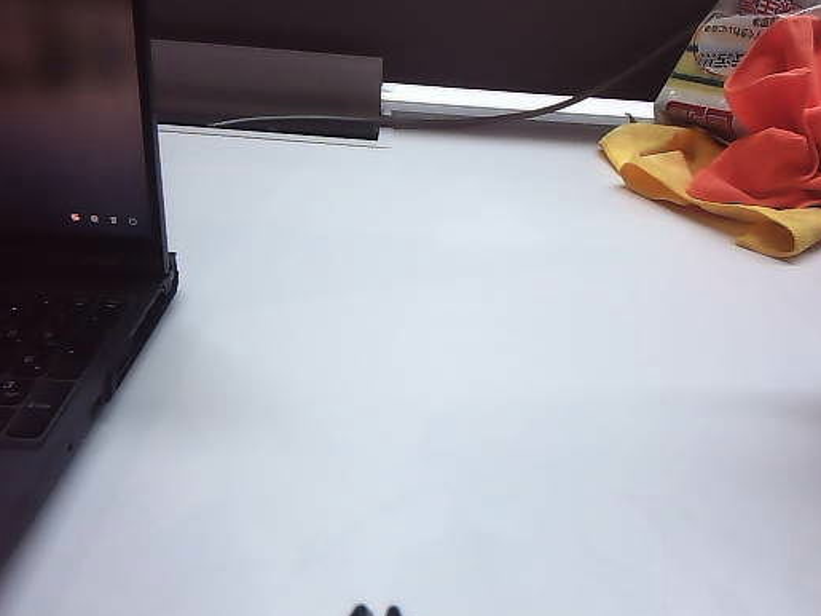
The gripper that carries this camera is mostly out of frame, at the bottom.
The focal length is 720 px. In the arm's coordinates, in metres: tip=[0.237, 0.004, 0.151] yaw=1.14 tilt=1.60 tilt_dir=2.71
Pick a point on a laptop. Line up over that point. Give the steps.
Laptop: at (50, 280)
Going straight down, the gripper lands: below the picture
Gap right in the picture: about -0.198 m
Gap up in the picture: about 0.273 m
Picture right, in the arm's axes = (cos(yaw), sin(yaw)) = (cos(1.14), sin(1.14)) = (0.418, 0.909)
Picture up, in the arm's axes = (-sin(yaw), cos(yaw)) = (-0.909, 0.418)
Move = gap right * picture right + gap up * picture up = -0.198 * (0.418, 0.909) + 0.273 * (-0.909, 0.418) = (-0.331, -0.066) m
Goal = tip + move = (0.237, 0.004) + (-0.331, -0.066) = (-0.094, -0.062) m
Distance to move = sqrt((-0.331)^2 + (-0.066)^2) = 0.338 m
Lined up to begin with (within 0.02 m)? 0.338 >= 0.02, so no
